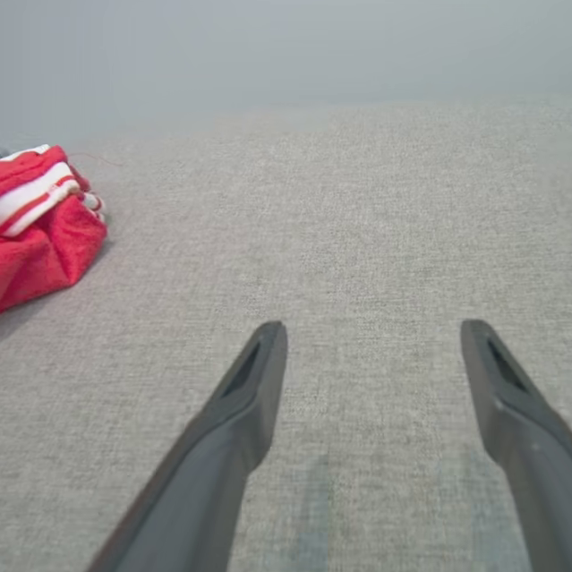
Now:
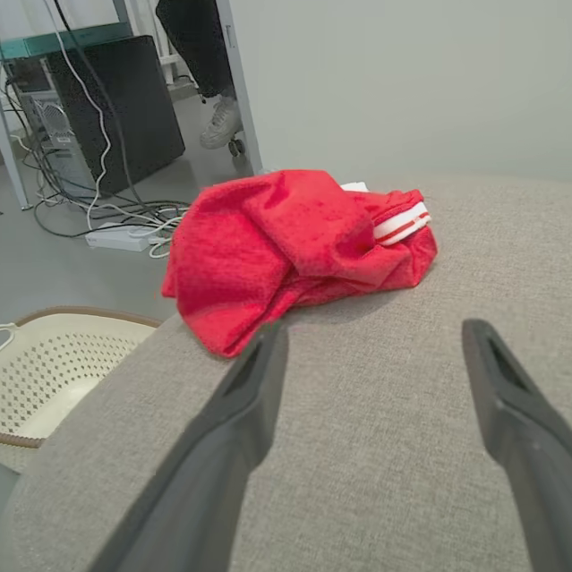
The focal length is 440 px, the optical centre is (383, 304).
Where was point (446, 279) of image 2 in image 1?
[120, 264]
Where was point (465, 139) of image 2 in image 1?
[227, 70]
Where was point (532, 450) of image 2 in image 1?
on the gripper
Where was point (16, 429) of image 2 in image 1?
out of view
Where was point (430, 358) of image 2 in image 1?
[64, 396]
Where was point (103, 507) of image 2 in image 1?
out of view
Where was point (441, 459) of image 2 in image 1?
[48, 564]
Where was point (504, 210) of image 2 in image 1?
[226, 152]
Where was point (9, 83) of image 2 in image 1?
out of view
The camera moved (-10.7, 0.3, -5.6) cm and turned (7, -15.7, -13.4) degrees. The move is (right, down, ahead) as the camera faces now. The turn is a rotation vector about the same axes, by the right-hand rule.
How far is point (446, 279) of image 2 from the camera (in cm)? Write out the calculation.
In image 1: (120, 264)
Lens distortion: small
With the camera's turn undone = (120, 264) rotated by (-7, 15.7, 13.4) degrees = (273, 279)
Shift in x = 273 - 446 = -173 px
Pixels from centre = 273 - 383 = -110 px
Depth = (focal length × move right - pixels from centre × move ahead) / shift = (440 × (-10.7) - (-110) × (-5.6)) / (-173) = (-4708 - 616) / (-173) = -5324 / (-173) = 30.8 cm
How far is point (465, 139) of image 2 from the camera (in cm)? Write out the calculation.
In image 1: (227, 70)
Lens distortion: small
With the camera's turn undone = (227, 70) rotated by (-7, 15.7, 13.4) degrees = (404, 129)
Shift in x = 404 - 465 = -61 px
Pixels from centre = 404 - 383 = 21 px
Depth = (focal length × move right - pixels from centre × move ahead) / shift = (440 × (-10.7) - 21 × (-5.6)) / (-61) = (-4708 - (-117.6)) / (-61) = -4590.4 / (-61) = 75.3 cm
